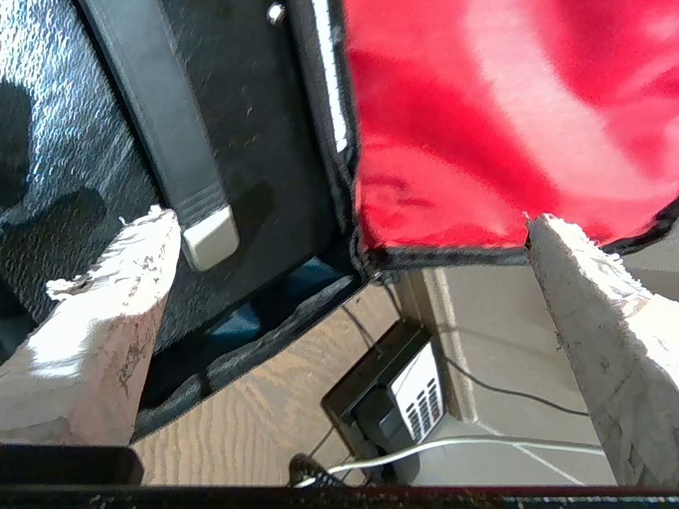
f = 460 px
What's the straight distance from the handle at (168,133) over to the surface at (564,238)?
150 mm
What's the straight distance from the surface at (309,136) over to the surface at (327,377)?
394 mm
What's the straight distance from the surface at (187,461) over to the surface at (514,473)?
459 mm
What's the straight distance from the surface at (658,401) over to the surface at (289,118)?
208 mm
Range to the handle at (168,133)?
181 mm
